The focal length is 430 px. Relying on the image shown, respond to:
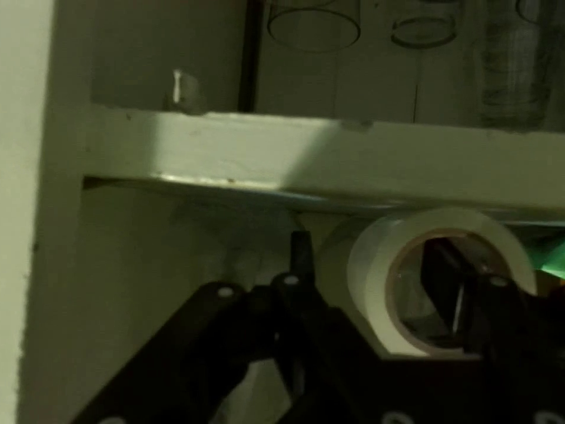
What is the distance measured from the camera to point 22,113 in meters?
0.11

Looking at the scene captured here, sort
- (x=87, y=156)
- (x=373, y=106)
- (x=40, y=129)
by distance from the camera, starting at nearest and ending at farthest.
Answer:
(x=40, y=129) → (x=87, y=156) → (x=373, y=106)

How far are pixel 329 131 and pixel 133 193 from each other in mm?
89

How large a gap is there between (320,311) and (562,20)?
394 mm

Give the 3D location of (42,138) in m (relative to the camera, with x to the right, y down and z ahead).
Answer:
(-0.062, -0.019, 0.113)

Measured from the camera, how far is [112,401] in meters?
0.08

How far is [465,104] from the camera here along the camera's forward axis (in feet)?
1.41

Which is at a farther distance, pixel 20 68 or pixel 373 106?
pixel 373 106

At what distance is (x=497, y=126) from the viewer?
15.85 inches

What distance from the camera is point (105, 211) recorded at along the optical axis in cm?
15.4

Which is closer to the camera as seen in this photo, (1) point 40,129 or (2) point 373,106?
(1) point 40,129

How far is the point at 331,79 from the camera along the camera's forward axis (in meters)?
0.45

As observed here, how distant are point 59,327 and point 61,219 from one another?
32mm

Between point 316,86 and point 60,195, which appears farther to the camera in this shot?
point 316,86

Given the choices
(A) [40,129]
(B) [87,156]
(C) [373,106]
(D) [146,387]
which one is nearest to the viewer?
(D) [146,387]

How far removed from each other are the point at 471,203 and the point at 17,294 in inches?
5.01

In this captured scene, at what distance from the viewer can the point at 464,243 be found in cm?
15.4

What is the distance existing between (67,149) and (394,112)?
37.4 cm

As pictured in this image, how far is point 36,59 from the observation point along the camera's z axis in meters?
0.11

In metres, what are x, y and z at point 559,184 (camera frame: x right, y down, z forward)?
(0.079, -0.008, 0.122)

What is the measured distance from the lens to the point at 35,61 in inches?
4.45

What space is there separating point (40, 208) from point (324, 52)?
1.287ft

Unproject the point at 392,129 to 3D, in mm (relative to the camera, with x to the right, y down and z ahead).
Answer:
(32, -24, 125)
